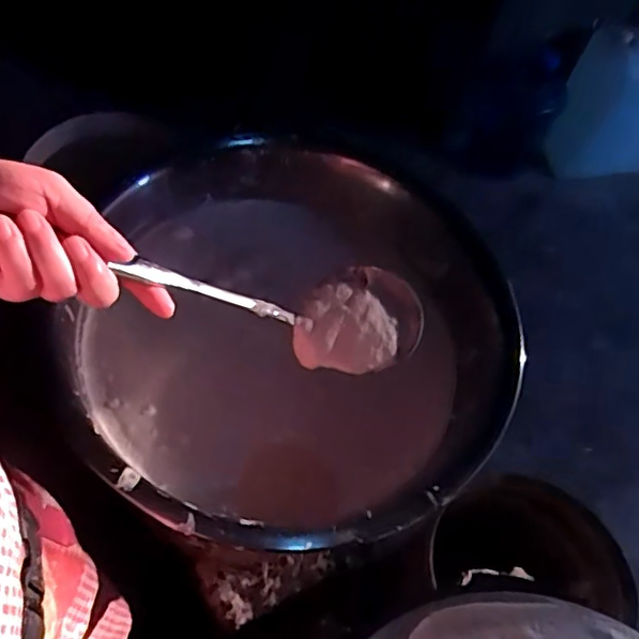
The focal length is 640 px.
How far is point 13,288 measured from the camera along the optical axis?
360mm

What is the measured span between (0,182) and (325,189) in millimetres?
640

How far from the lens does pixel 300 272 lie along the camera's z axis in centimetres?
100.9

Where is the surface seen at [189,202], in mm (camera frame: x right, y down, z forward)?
(-203, -182, 981)

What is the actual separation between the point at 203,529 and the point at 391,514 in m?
0.189

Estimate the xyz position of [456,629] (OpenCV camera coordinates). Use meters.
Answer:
(0.102, 0.235, 0.497)

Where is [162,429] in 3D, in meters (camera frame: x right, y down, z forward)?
(-0.196, 0.137, 0.777)

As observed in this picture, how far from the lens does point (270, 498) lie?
75.6 cm

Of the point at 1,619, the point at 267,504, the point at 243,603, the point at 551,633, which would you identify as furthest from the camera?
the point at 243,603

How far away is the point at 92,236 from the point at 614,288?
1736 millimetres

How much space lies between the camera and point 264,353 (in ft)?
2.631

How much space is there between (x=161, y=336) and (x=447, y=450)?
0.379 meters

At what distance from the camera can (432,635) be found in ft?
1.612

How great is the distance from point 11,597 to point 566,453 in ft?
4.930

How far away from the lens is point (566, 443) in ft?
5.318

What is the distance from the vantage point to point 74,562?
54.5 cm

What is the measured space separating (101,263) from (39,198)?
2.04 inches

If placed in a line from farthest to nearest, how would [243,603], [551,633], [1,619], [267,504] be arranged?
1. [243,603]
2. [267,504]
3. [551,633]
4. [1,619]

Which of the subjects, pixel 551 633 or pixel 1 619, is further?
pixel 551 633

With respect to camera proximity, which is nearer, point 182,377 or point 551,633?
point 551,633

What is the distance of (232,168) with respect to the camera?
0.953 m

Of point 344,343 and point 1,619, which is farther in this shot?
point 344,343

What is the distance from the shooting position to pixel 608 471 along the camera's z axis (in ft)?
5.289
